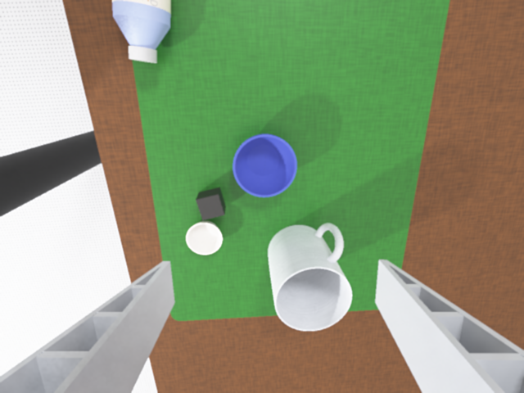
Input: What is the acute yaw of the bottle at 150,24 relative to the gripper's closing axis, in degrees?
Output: 81
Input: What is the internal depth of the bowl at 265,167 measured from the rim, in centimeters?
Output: 4
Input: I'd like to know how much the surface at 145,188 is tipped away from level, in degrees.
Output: 0
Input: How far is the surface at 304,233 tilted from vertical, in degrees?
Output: 1
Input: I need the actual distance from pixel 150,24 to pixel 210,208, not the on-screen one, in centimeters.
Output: 22
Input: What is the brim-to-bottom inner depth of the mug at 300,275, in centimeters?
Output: 11
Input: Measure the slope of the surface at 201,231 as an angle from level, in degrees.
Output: 0
